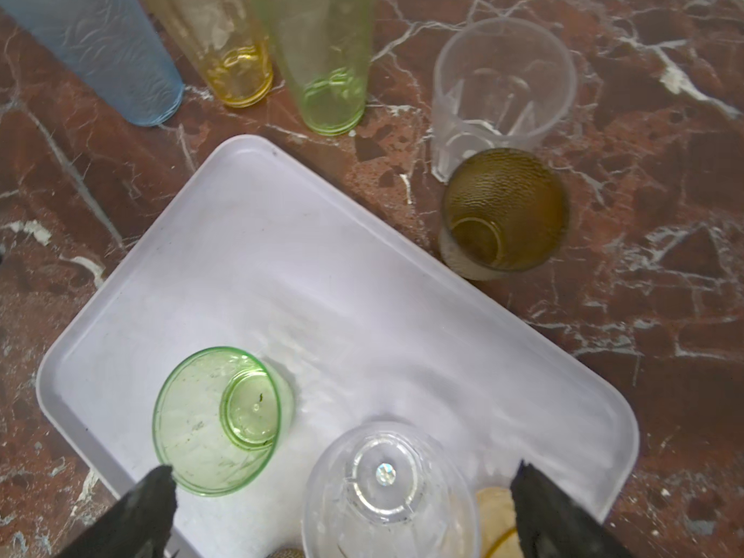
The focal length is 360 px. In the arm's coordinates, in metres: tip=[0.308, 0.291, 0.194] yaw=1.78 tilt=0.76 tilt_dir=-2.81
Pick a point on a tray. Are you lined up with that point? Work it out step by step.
Tray: pixel (265, 267)
Spot straight below the gripper: (371, 425)
Gap right in the picture ≈ -0.086 m
Gap up in the picture ≈ 0.113 m
Picture right, in the arm's axes = (cos(yaw), sin(yaw)) = (cos(1.78), sin(1.78)) = (-0.208, 0.978)
Picture up, in the arm's axes = (-sin(yaw), cos(yaw)) = (-0.978, -0.208)
Move = gap right × picture right + gap up × picture up = -0.086 × (-0.208, 0.978) + 0.113 × (-0.978, -0.208) = (-0.093, -0.108) m
Goal = tip + move = (0.308, 0.291) + (-0.093, -0.108) = (0.215, 0.183) m
Distance to move = √((-0.093)² + (-0.108)²) = 0.143 m
Lined up (within 0.02 m)? 0.143 ≥ 0.02, so no
